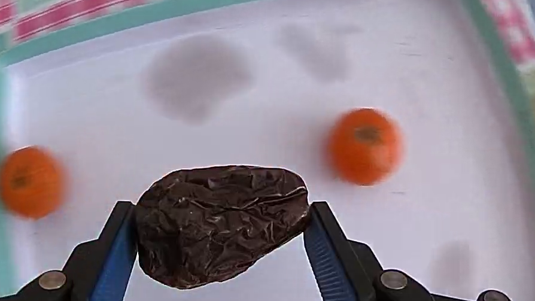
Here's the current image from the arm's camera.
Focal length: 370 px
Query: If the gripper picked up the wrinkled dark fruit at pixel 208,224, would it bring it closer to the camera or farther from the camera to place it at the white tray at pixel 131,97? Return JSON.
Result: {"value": "farther"}
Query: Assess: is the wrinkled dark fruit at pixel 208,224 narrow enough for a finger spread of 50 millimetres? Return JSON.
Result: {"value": true}
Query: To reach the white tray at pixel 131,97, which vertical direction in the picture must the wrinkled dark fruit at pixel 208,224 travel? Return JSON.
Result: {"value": "up"}
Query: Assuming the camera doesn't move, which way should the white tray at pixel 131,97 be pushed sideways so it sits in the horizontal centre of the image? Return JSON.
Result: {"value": "right"}
